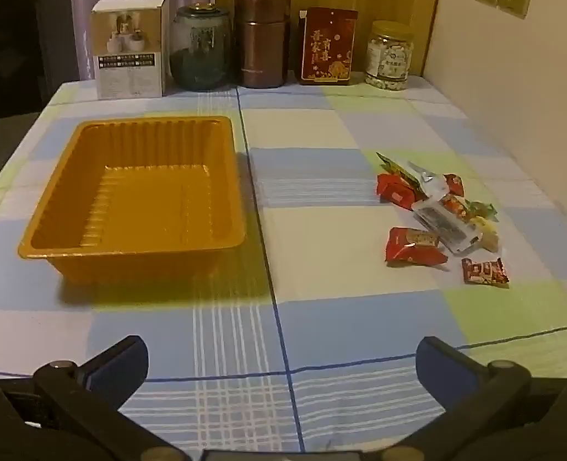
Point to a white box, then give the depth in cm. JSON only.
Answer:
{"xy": [129, 48], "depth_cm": 66.5}

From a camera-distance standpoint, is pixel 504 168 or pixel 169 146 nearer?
pixel 169 146

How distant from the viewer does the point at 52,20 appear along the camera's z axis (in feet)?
2.661

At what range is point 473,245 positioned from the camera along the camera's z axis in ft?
1.529

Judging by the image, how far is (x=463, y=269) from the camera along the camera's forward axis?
1.416 ft

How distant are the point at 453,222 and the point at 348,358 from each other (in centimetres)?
22.8

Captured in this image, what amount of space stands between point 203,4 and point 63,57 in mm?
495

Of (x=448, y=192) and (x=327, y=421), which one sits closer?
(x=327, y=421)

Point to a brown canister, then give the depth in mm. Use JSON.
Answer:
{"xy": [261, 41], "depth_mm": 737}

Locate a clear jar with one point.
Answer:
[390,55]

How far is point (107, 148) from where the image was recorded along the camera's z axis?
20.76 inches

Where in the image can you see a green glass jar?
(201,48)

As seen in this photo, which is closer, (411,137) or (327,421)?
(327,421)

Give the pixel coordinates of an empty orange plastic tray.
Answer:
[84, 243]

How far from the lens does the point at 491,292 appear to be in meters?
0.411

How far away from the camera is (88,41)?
146.0 cm

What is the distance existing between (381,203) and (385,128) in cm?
23.3

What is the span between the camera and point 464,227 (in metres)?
0.463

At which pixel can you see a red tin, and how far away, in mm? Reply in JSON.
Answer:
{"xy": [328, 46], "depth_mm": 771}

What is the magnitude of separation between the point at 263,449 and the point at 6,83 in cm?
101.3

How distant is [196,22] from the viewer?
691 millimetres

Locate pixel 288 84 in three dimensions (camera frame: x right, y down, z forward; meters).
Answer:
(0.010, -0.307, 0.828)

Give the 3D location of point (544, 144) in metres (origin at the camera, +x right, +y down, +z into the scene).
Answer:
(0.433, -0.145, 0.576)
